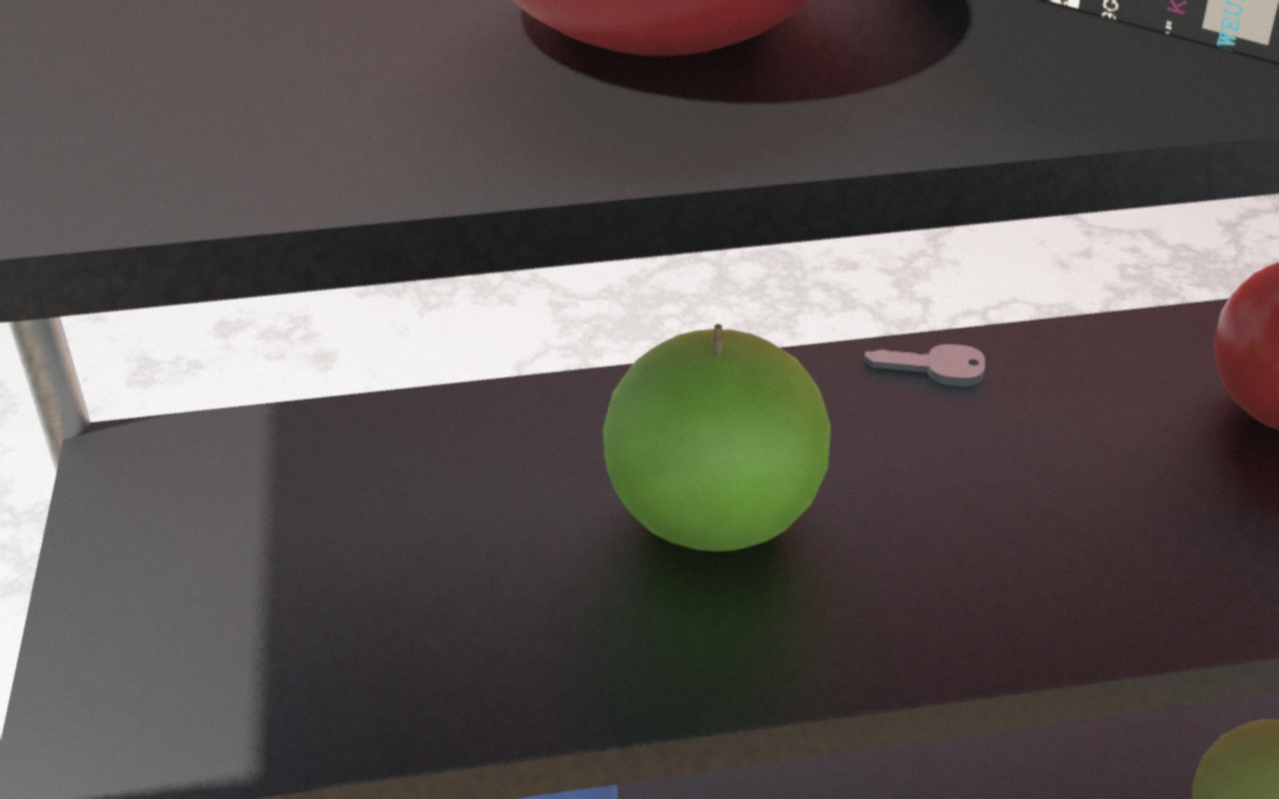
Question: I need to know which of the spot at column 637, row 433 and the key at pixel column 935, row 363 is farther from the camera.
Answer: The key at pixel column 935, row 363.

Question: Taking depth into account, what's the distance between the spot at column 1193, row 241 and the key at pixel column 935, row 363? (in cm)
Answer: 202.3 cm.

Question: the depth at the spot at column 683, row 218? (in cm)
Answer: 33.2 cm.

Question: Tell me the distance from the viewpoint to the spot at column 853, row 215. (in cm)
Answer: 33.8 cm.

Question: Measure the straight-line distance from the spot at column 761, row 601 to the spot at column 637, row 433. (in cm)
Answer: 6.4 cm.

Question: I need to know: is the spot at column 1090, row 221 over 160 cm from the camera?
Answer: Yes.

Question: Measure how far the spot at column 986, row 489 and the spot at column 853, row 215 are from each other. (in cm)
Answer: 19.8 cm.

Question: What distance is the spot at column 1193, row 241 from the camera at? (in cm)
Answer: 242.9 cm.

